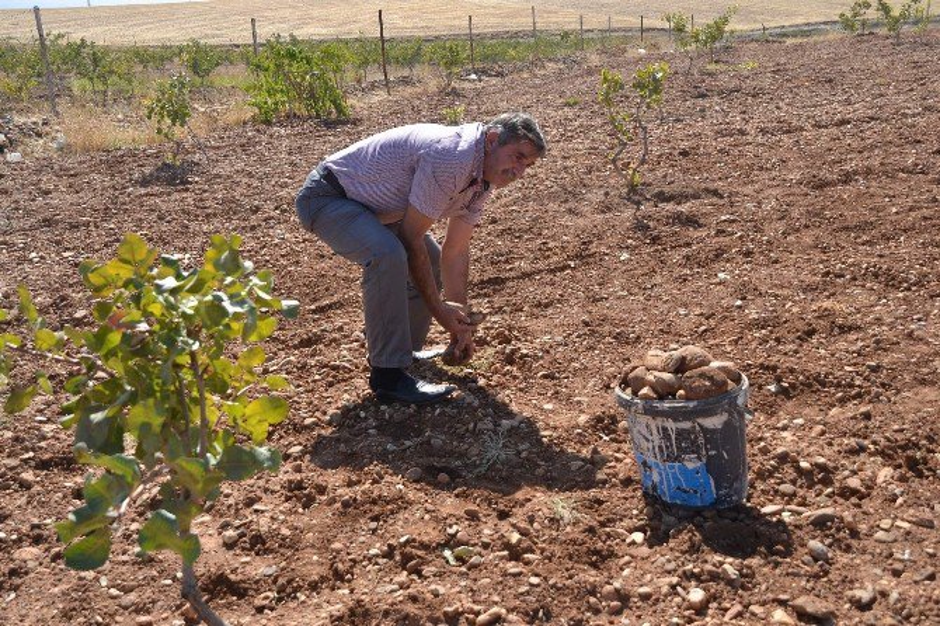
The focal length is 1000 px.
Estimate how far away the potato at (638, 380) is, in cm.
320.5
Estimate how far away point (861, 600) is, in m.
2.73
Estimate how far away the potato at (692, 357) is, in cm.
313.1
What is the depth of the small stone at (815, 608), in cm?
268.9
